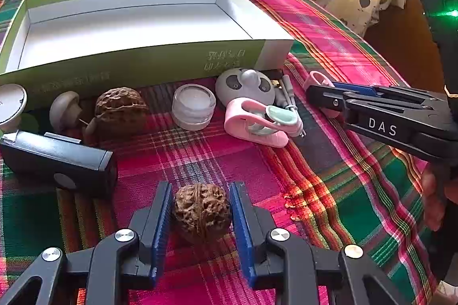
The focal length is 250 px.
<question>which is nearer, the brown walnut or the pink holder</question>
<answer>The brown walnut</answer>
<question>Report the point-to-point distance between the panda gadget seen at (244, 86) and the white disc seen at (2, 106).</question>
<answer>158 millimetres</answer>
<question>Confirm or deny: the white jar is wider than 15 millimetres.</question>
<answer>Yes</answer>
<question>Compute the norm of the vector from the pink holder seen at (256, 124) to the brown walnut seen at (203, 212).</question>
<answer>70 millimetres</answer>
